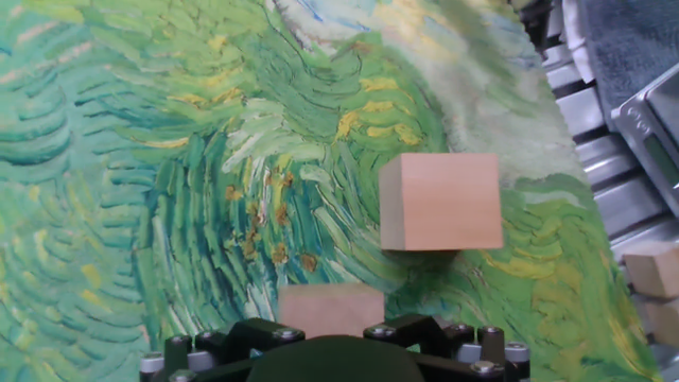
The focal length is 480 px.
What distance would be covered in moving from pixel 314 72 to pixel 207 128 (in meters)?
0.084

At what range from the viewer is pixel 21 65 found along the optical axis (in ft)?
1.005

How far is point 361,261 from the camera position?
33.0 cm

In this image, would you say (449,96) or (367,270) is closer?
(367,270)

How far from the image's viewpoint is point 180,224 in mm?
312

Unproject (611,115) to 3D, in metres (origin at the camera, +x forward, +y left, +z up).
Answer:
(0.370, -0.207, 0.055)

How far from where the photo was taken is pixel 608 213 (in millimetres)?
368

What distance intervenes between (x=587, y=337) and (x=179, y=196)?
306 mm

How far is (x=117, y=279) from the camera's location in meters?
0.302

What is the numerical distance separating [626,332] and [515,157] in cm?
15.4

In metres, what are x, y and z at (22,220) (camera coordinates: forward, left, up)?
(0.297, 0.197, -0.021)

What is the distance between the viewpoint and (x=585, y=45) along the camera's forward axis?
1.225 ft

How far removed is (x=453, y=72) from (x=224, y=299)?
0.228 m

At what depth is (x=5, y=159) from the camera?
0.299 meters

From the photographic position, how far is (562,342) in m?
0.348

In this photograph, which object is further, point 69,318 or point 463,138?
point 463,138

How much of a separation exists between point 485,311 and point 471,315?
11 millimetres

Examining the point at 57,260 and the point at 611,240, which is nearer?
the point at 57,260

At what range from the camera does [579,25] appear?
0.372 meters

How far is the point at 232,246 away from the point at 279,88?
0.113 meters

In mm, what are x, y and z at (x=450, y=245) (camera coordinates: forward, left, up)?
(280, -63, -35)
